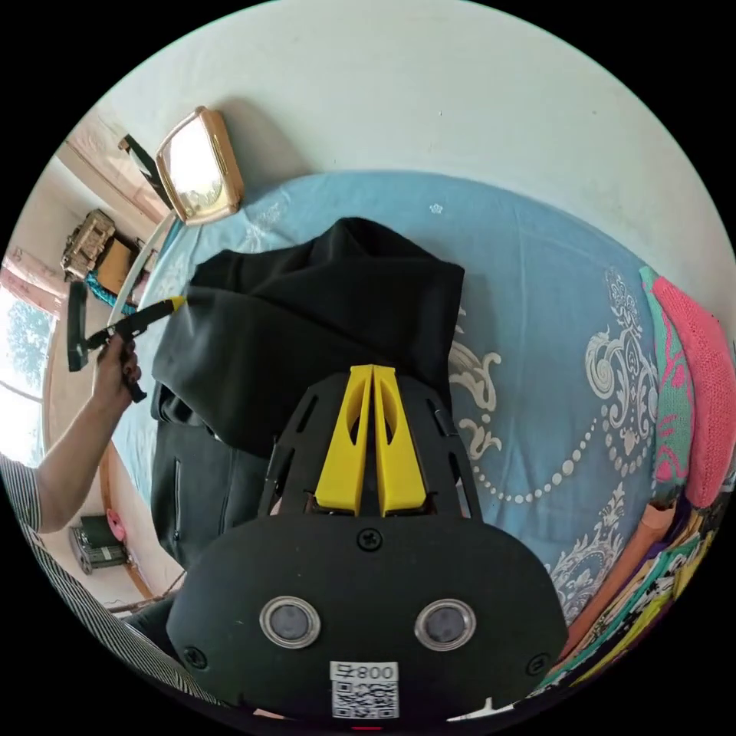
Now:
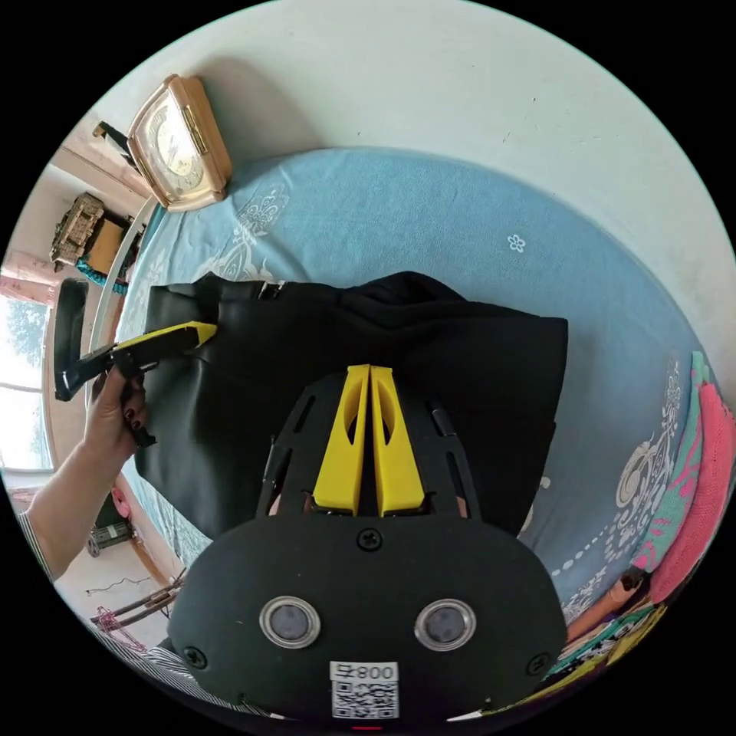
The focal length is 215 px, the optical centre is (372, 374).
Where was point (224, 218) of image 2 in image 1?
[238, 224]
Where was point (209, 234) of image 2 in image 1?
[226, 235]
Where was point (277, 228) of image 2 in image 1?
[280, 224]
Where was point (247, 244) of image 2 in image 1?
[257, 237]
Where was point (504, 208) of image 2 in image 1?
[429, 191]
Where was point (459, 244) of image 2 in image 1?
[397, 214]
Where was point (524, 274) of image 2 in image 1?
[443, 223]
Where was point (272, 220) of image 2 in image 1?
[276, 220]
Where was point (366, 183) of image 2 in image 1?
[340, 192]
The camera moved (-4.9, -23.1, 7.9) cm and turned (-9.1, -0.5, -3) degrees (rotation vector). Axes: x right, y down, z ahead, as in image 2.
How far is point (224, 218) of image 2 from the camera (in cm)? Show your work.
Same point in image 1: (238, 224)
Lens distortion: too large to triangulate
Depth by eye ≈ 40.4 cm
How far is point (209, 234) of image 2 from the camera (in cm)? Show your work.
Same point in image 1: (226, 235)
Lens distortion: too large to triangulate
Depth by eye ≈ 41.6 cm
